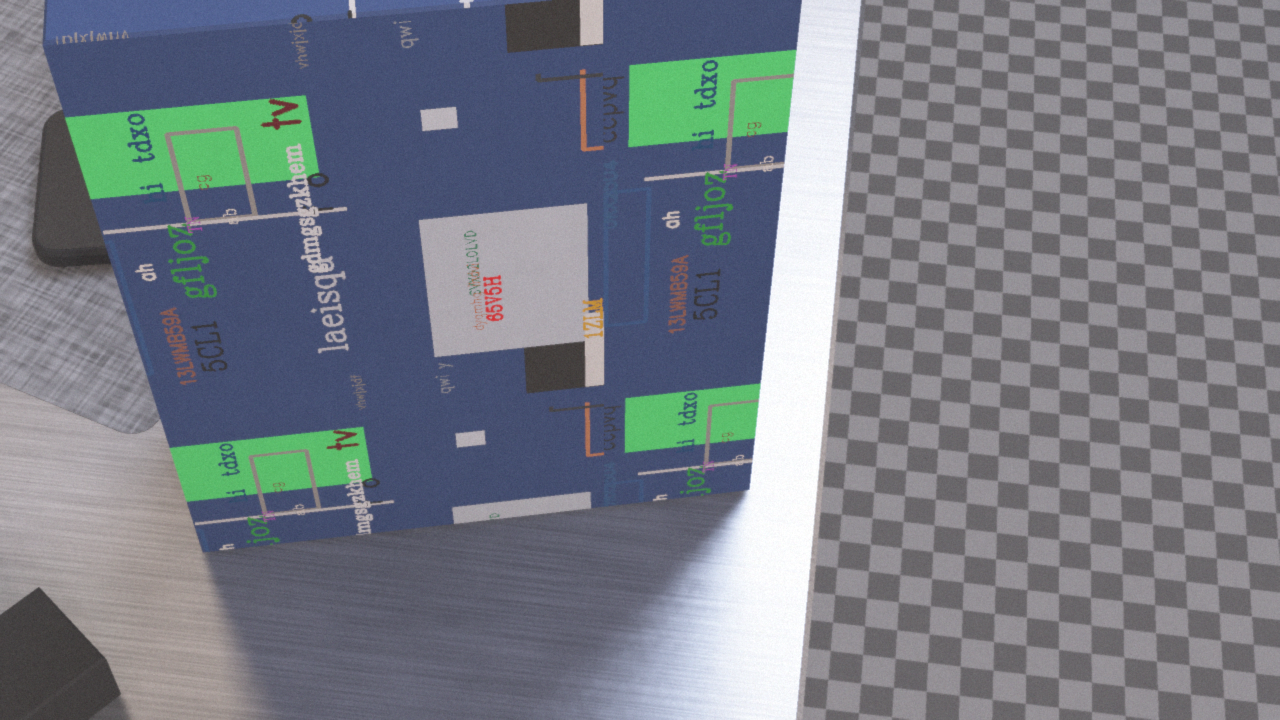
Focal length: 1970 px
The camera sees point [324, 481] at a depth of 0.57 meters.
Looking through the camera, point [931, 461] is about 1.39 meters away.
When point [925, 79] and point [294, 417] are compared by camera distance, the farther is point [925, 79].
